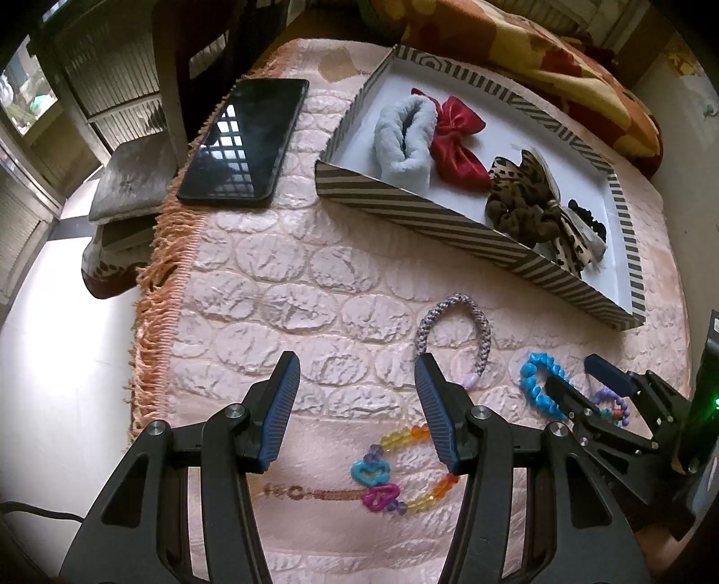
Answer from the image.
What's the 3D distance point (329, 419) to the table at (287, 287)? Roughly is fine.
Answer: 8 centimeters
Point (383, 309) and point (495, 208): distance? Roughly is fine.
Answer: 11 centimeters
How far from the camera would you say the table at (287, 287) is? Roughly is fine.
Answer: 16 centimeters
How far into the scene is point (308, 105), counting from the camera? Roughly is fine.
Answer: 21 centimeters
How do point (322, 173) and point (135, 249) compare, which is closer to the camera?
Answer: Point (322, 173)
Looking at this photo, what's the depth of point (157, 283)? Roughly is fine.
Answer: 15 centimeters
